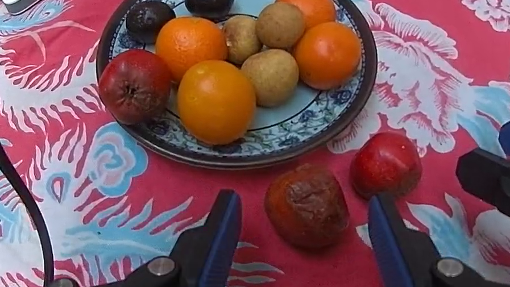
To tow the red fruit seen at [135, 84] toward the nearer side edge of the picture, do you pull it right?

no

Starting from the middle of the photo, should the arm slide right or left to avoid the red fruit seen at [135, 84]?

right

